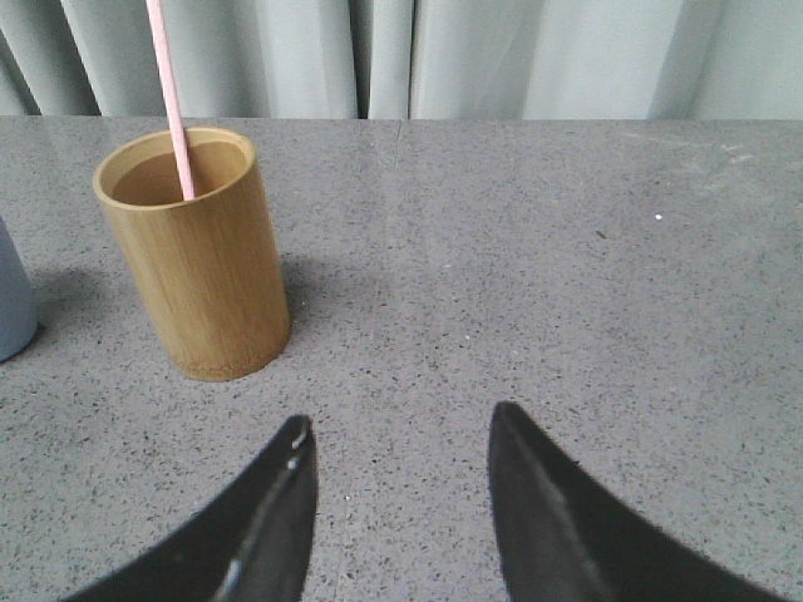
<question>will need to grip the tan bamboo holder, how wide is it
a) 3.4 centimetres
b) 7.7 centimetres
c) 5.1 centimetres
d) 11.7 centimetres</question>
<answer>b)</answer>
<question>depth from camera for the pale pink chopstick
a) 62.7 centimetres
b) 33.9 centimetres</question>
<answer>b)</answer>
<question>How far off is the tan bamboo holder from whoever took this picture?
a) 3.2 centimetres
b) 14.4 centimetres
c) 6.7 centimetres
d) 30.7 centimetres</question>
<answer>d)</answer>
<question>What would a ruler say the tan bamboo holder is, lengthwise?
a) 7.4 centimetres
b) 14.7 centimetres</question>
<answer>b)</answer>
